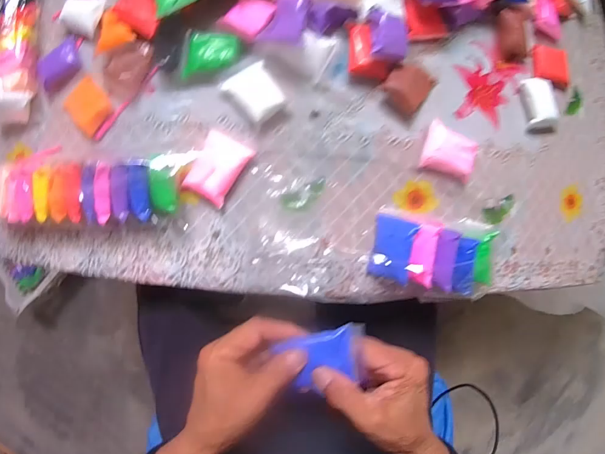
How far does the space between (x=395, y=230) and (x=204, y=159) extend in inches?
8.11

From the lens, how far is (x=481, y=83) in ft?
1.253

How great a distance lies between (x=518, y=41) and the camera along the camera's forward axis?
36.4 centimetres

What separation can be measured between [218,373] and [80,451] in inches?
50.38

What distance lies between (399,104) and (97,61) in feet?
1.138

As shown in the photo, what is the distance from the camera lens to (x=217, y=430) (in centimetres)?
25.5

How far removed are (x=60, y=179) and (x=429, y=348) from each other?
1.693 ft

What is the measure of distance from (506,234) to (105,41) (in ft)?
1.682

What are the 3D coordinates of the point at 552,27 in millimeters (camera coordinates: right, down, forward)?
(333, -251, 358)

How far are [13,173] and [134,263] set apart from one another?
0.580ft

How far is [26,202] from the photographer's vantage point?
0.333 metres

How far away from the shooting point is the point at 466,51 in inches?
14.77

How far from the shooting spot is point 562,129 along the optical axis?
39.0cm

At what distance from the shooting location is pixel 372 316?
1.638 feet

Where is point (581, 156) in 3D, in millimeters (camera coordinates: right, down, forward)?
(381, -85, 398)

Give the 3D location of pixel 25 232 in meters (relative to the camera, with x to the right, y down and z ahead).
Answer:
(-0.347, 0.015, 0.377)

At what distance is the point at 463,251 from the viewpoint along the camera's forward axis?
0.363 meters

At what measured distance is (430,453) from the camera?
27.2 centimetres
